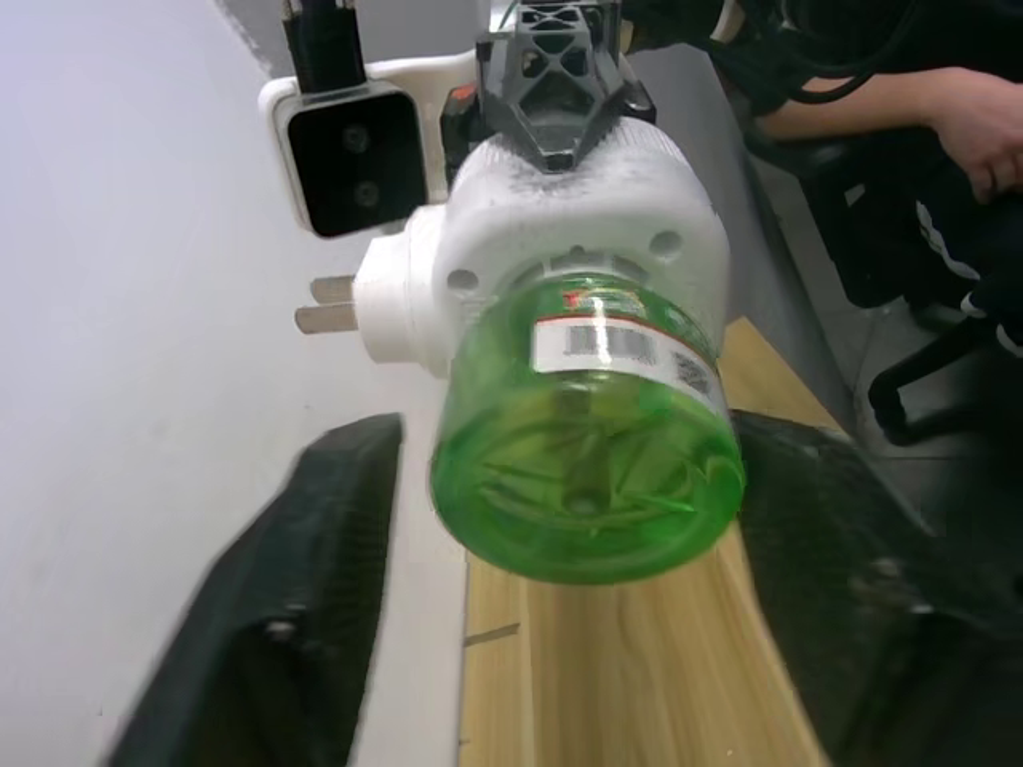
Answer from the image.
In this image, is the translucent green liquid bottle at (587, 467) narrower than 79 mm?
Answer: Yes.
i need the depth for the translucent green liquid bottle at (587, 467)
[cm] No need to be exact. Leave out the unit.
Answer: 9
